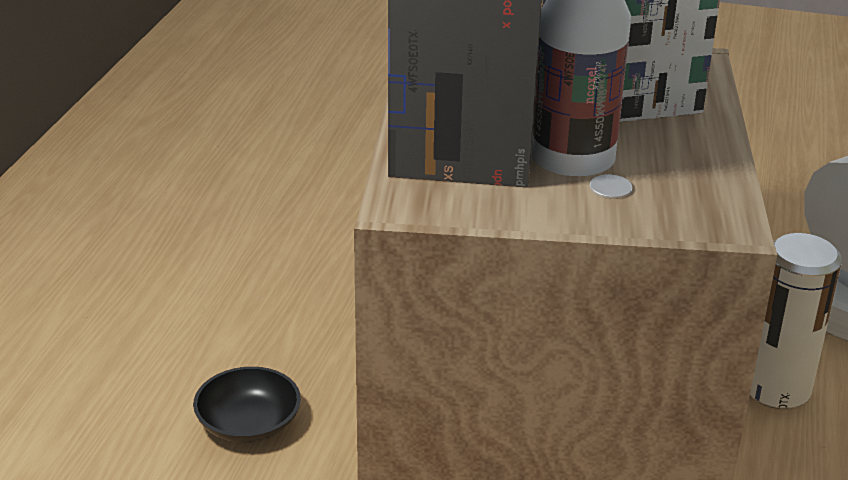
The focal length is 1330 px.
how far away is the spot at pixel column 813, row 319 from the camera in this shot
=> Depth: 98.3 cm.
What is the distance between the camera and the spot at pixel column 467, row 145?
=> Estimated at 80.0 cm.
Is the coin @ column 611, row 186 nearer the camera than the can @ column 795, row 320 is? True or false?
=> true
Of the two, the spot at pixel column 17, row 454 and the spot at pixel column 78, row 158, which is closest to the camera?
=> I'd say the spot at pixel column 17, row 454.
